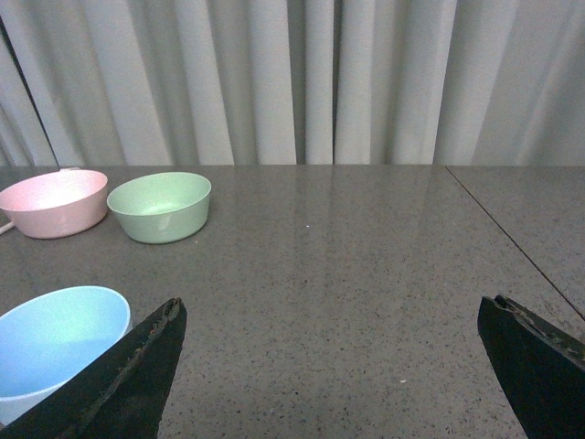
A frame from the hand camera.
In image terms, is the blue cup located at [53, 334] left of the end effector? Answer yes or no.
Yes.
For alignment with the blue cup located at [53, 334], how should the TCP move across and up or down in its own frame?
Left by 16.2 cm / down by 10.8 cm.
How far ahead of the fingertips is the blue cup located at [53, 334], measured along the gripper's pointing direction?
8.9 cm.
